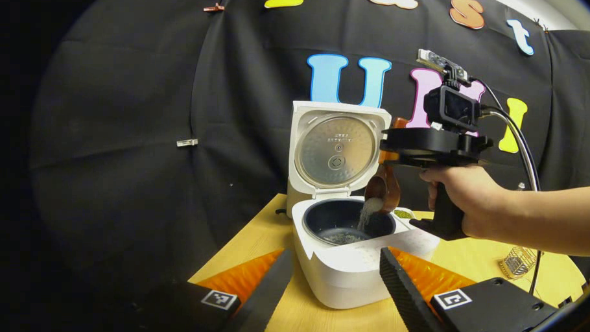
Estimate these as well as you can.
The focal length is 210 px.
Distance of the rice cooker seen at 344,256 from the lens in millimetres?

About 262 millimeters

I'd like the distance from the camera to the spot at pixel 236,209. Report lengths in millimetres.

About 989 millimeters

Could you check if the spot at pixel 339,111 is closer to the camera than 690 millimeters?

Yes

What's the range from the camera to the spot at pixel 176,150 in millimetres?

About 775 millimeters

